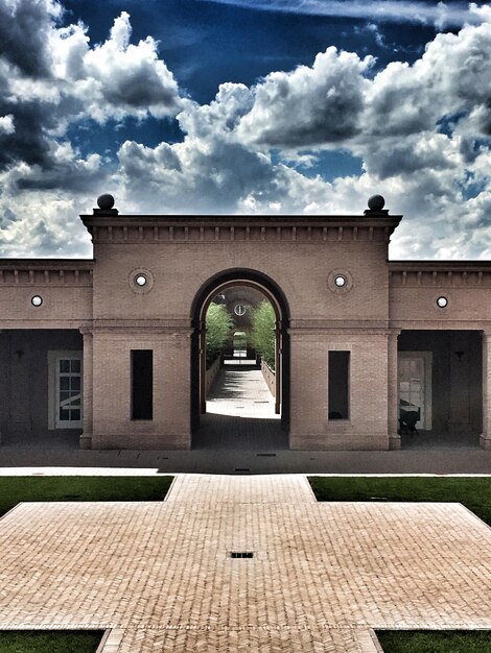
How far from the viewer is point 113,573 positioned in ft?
36.1

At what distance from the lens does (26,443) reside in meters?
22.3

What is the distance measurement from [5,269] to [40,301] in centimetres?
159

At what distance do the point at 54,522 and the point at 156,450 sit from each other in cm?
733

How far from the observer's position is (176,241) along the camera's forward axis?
21312mm

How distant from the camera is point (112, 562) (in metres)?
11.5

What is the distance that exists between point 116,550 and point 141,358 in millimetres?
13522

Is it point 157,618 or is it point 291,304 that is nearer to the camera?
point 157,618

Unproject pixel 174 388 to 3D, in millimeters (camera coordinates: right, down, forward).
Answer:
(-2400, 2116, 21188)

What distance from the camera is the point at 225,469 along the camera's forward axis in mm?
18656

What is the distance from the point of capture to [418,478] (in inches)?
696

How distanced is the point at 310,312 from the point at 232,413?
987cm

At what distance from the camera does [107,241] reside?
21250 mm

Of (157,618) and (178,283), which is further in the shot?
(178,283)

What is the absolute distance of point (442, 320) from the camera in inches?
856

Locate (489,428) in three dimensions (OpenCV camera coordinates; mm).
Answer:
(8443, 3526, 21547)

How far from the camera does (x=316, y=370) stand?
69.9 ft

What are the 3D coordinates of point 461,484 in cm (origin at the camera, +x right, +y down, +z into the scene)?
(588, 431, 1697)

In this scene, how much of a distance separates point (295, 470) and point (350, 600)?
8596 mm

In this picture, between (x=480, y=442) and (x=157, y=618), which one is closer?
(x=157, y=618)

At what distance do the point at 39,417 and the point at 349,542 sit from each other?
1598 cm
